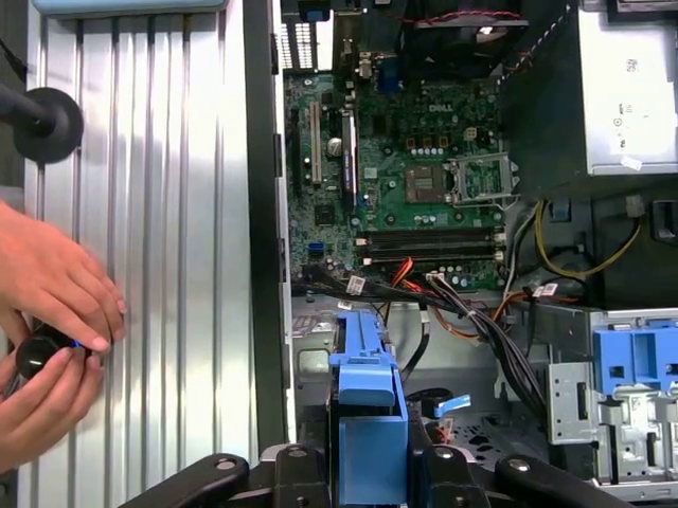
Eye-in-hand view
Kindly provide the distance between the point at (494, 219) and the point at (600, 140).
A: 20.7 cm
B: 14.7 cm
B

What is the depth value of the point at (600, 140)?
A: 22.4 cm
B: 32.6 cm
C: 47.4 cm
B

What's the range from the camera to the point at (494, 202)?
A: 45.5 cm
B: 64.7 cm
A

Which of these two is further from the camera: the point at (146, 389), the point at (617, 179)?
A: the point at (146, 389)
B: the point at (617, 179)
A

